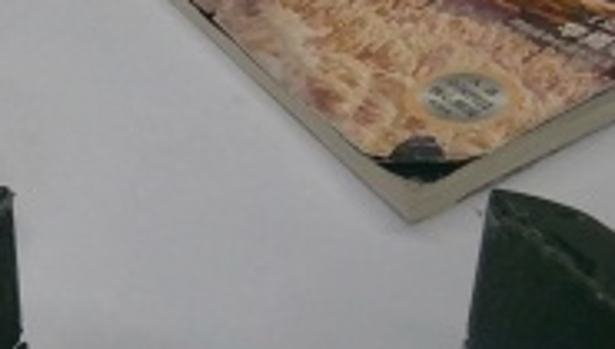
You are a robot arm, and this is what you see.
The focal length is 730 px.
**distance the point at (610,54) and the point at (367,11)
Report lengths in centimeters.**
approximately 7.4 centimeters

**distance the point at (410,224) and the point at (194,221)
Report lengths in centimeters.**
approximately 5.7 centimeters

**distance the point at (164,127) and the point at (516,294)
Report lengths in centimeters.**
approximately 15.2 centimeters

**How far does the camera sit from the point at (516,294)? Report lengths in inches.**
approximately 3.7 inches

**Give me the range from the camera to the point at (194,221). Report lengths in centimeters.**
approximately 19.6 centimeters

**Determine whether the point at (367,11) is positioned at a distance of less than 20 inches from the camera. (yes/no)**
yes

